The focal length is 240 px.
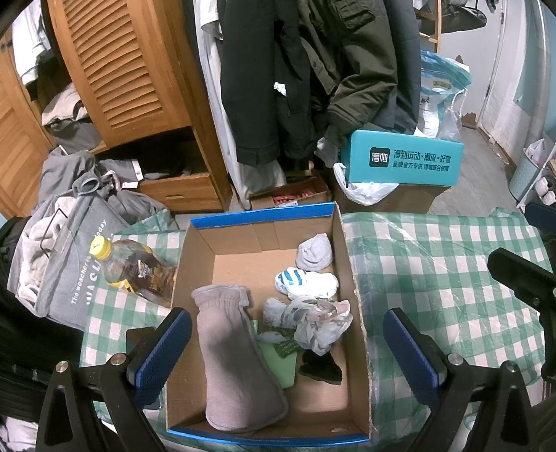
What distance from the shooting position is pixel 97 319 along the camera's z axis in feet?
1.18

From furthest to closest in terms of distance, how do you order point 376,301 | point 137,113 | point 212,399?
1. point 137,113
2. point 376,301
3. point 212,399

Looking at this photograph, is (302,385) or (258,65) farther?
(258,65)

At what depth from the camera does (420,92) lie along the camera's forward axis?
1.323ft

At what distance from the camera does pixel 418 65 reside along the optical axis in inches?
14.11

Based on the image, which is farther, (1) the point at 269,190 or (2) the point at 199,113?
(1) the point at 269,190

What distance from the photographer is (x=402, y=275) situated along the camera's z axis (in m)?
0.36

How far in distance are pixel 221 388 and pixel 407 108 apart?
66.1cm

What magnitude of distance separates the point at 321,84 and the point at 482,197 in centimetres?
107.0

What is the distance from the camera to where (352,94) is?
450 mm

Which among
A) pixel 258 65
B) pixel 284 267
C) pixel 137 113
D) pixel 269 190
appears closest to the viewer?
pixel 284 267

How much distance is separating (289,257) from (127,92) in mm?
671

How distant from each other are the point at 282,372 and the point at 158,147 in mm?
1079

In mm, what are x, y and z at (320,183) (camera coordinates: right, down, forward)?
(146, -147, 782)

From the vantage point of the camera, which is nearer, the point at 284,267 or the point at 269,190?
the point at 284,267

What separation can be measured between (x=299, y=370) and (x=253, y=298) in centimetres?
14.3

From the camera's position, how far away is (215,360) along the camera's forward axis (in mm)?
245

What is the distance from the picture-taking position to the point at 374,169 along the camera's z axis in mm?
532

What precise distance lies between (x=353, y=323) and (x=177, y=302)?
226mm

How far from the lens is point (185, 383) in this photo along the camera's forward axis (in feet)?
0.78

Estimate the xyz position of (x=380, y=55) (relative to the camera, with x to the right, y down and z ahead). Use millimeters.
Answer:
(210, -364, 361)

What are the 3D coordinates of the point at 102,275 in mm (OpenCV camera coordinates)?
(-409, 107, 419)

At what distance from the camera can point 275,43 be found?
417 mm
